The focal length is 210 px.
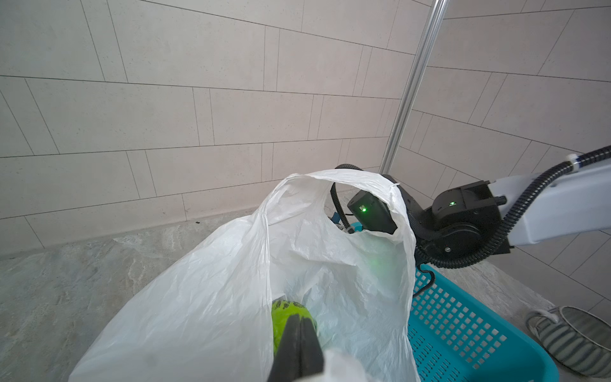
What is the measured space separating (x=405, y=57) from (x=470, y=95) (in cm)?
23.8

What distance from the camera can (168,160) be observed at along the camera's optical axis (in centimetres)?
54.5

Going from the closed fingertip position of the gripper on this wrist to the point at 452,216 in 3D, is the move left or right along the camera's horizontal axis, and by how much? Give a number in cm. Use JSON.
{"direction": "right", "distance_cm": 17.6}

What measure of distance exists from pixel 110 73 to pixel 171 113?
0.384 feet

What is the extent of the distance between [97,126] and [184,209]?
0.26 meters

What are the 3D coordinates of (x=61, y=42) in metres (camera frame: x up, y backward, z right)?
(0.264, -0.375, -0.411)

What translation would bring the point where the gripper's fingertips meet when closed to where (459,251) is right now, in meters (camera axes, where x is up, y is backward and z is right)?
(-0.001, -0.143, 0.182)

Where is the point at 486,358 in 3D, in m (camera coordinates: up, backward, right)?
(-0.234, -0.340, 0.305)

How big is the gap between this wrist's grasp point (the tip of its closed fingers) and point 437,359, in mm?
422

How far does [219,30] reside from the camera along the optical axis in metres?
0.47

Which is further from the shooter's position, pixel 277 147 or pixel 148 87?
pixel 277 147

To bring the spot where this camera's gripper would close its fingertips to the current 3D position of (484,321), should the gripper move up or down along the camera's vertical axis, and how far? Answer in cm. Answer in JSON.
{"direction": "down", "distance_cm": 12.8}

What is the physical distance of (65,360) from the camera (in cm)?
31.9

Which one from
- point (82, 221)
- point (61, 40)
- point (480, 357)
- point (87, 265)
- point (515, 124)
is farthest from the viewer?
point (515, 124)

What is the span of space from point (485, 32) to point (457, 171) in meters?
0.37

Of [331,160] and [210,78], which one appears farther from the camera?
[331,160]

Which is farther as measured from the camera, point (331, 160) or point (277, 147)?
point (331, 160)

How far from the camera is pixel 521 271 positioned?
0.61m

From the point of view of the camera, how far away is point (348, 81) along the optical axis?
2.209 ft

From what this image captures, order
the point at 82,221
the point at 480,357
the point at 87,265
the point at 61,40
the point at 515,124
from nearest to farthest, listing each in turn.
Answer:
the point at 480,357 → the point at 61,40 → the point at 87,265 → the point at 82,221 → the point at 515,124

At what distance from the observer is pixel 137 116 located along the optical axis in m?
0.47

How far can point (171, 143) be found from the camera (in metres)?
0.53

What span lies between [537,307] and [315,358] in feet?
2.39

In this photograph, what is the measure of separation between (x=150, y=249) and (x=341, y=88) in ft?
2.22

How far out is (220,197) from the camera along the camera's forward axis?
0.66 metres

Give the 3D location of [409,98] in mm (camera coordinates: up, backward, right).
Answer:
(362, -799, 424)

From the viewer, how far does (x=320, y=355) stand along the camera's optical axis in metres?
0.07
